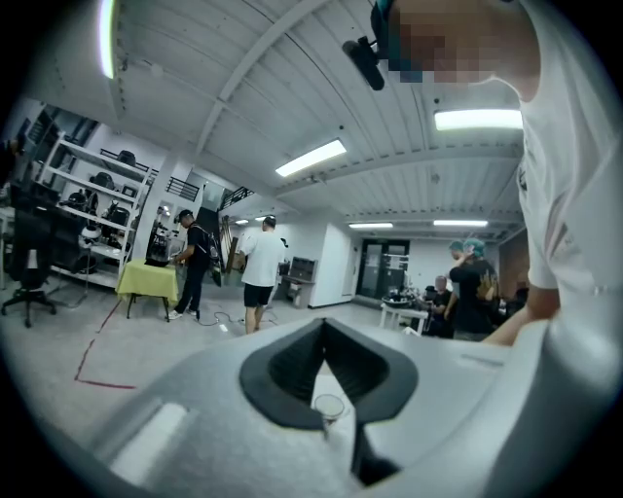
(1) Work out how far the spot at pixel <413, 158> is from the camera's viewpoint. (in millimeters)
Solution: It's 2062 mm away.
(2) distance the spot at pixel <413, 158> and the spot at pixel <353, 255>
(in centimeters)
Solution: Close to 451.5 cm.
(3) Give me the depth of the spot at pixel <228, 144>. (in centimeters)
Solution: 262.3 cm or so.
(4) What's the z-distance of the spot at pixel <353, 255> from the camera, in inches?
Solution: Roughly 242.1 in.
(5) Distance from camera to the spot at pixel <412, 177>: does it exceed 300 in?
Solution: no
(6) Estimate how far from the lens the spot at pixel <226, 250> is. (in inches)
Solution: The depth is 240.9 in.
